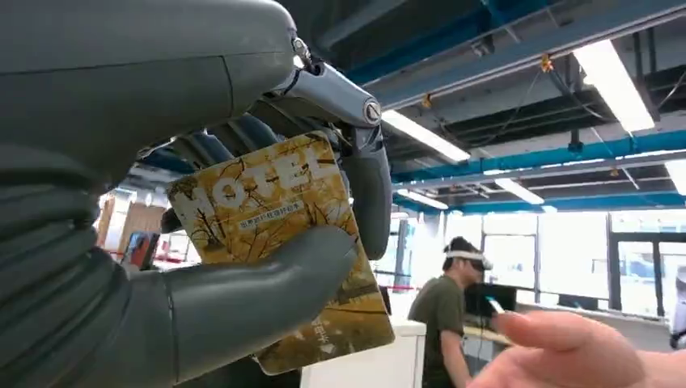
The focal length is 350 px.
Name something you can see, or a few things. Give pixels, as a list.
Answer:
- card (271,232)

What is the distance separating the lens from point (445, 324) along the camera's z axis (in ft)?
5.127
